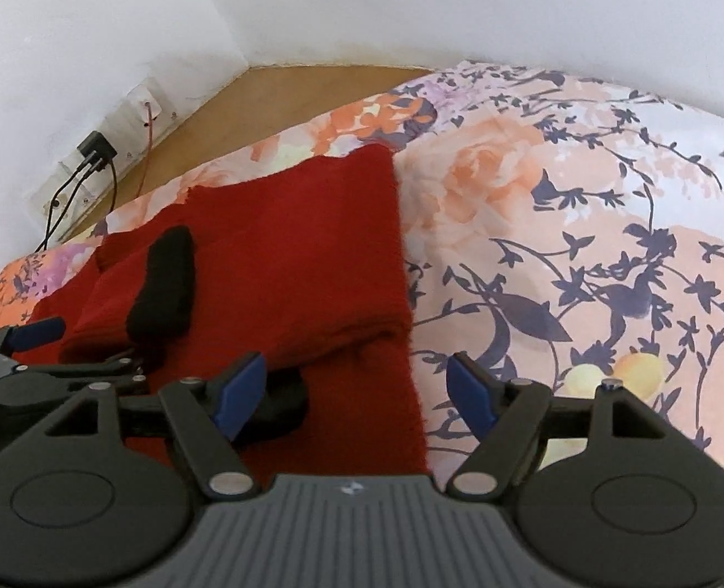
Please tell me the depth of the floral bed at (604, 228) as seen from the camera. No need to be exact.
202 millimetres
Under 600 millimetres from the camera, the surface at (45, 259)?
yep
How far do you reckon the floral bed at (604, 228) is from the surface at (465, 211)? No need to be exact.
87 millimetres
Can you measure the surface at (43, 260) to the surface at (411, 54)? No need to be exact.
503 millimetres
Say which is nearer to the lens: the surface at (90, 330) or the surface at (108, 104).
the surface at (90, 330)
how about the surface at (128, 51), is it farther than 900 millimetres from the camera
nope
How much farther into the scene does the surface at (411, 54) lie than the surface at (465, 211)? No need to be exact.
144 millimetres
